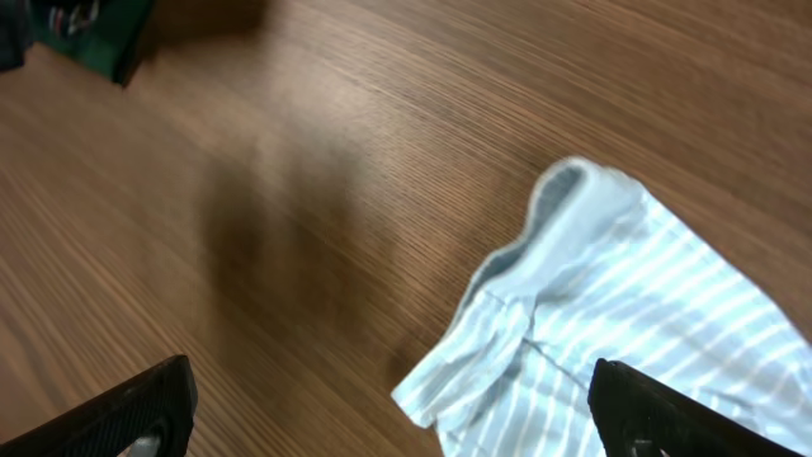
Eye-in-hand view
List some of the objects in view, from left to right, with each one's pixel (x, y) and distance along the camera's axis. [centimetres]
1. dark green object: [108, 48], 33.3 cm
2. striped cloth: [598, 267], 23.4 cm

